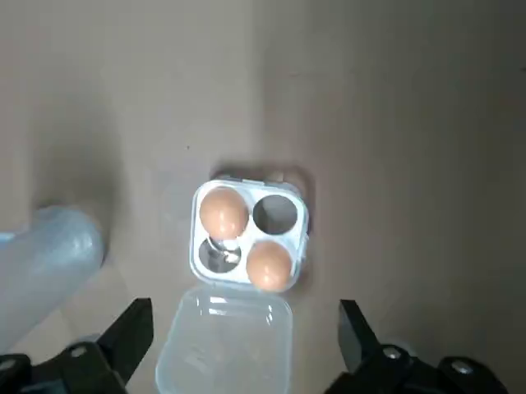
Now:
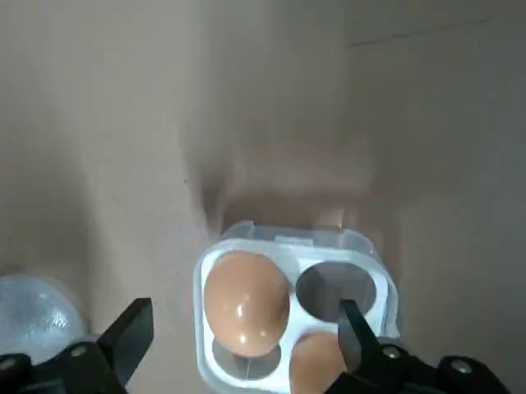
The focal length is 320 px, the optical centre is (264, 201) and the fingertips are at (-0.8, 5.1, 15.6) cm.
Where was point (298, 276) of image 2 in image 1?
[254, 204]
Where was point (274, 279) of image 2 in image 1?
[240, 202]
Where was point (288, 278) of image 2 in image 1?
[248, 204]
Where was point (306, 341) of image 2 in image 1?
[256, 247]
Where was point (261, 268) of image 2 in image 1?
[233, 195]
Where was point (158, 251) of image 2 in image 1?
[165, 191]
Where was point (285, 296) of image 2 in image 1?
[246, 212]
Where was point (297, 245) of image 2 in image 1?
[254, 185]
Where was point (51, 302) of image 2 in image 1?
[81, 226]
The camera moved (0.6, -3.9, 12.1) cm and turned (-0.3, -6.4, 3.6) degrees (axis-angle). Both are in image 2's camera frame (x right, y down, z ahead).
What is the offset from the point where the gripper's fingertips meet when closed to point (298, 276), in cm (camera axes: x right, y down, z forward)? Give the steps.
Same point in image 1: (254, 204)
Lens distortion: small
Without the rotation = (254, 204) rotated by (0.3, 6.4, -3.6) degrees = (290, 202)
Parallax in y = 202 - 276 = -74 px
Pixels from centre = 202 - 201 = 1 px
Depth = (focal length * move down - pixels from centre * move ahead) / parallax = (320 * (-3.9) - 1 * 12.1) / (-74) = (-1248 - 12.1) / (-74) = -1260.1 / (-74) = 17.0 cm
Right of the camera = (x - centre x) * depth / focal length = (298 - 264) * 17.0 / 320 = 1.8 cm
Down from the camera = (y - centre y) * depth / focal length = (276 - 201) * 17.0 / 320 = 4.0 cm
From the fingertips = (right, down, depth) - fingertips = (1.8, 4.0, 17.0) - (-0.8, 5.1, 15.6) = (2.6, -1.1, 1.4) cm
Between the fingers? no
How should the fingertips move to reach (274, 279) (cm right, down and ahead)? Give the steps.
Same point in image 1: (240, 202)
Lens distortion: small
Without the rotation = (240, 202) rotated by (0.3, 6.4, -3.6) degrees = (276, 201)
Parallax in y = 201 - 279 = -78 px
Pixels from centre = 201 - 201 = 0 px
Depth = (focal length * move down - pixels from centre * move ahead) / parallax = (320 * (-3.9) - 0 * 12.1) / (-78) = (-1248 - 0) / (-78) = -1248 / (-78) = 16.0 cm
Right of the camera = (x - centre x) * depth / focal length = (274 - 264) * 16.0 / 320 = 0.5 cm
Down from the camera = (y - centre y) * depth / focal length = (279 - 201) * 16.0 / 320 = 3.9 cm
From the fingertips = (right, down, depth) - fingertips = (0.5, 3.9, 16.0) - (-0.8, 5.1, 15.6) = (1.3, -1.2, 0.4) cm
Between the fingers? maybe
